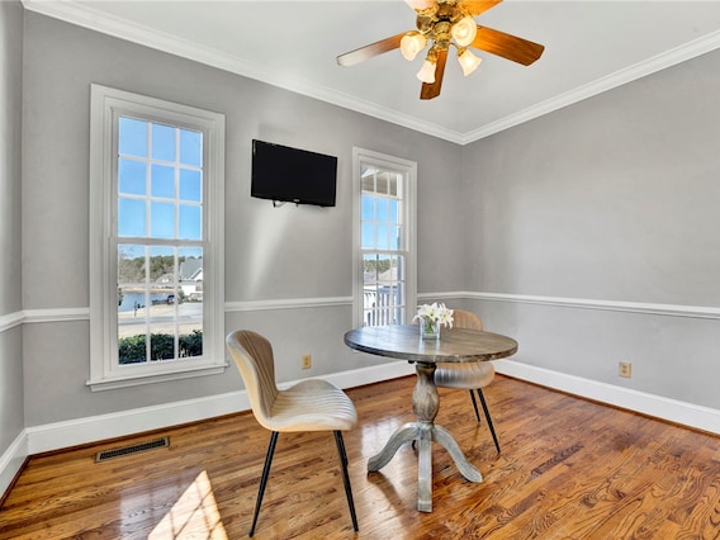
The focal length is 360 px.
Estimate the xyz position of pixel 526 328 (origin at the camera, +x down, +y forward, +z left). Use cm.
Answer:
(62, 377, -176)

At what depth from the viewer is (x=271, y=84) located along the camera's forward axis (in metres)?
3.11

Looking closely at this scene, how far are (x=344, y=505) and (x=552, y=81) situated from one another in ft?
11.8

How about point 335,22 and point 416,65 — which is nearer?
point 335,22

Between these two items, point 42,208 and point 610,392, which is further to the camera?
point 610,392

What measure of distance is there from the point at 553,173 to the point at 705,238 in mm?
1358

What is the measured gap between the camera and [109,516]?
1742mm

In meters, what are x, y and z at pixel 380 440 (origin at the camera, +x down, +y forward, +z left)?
(1.16, 2.46, -0.15)

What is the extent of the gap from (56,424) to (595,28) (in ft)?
14.5

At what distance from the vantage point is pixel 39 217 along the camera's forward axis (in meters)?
2.31

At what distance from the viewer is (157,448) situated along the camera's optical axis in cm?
239

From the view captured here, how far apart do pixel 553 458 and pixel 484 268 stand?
235 cm

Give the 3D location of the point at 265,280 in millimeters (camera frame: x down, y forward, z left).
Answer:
(92, 3088, 797)

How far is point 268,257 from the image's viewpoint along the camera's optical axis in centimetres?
310

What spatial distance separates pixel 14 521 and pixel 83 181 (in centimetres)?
189

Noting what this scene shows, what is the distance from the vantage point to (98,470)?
2.13m

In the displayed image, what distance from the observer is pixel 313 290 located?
3.35m

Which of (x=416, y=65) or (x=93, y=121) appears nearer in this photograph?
(x=93, y=121)

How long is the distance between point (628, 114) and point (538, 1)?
1454 mm

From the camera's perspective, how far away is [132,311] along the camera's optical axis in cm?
258

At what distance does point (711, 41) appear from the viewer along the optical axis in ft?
8.23
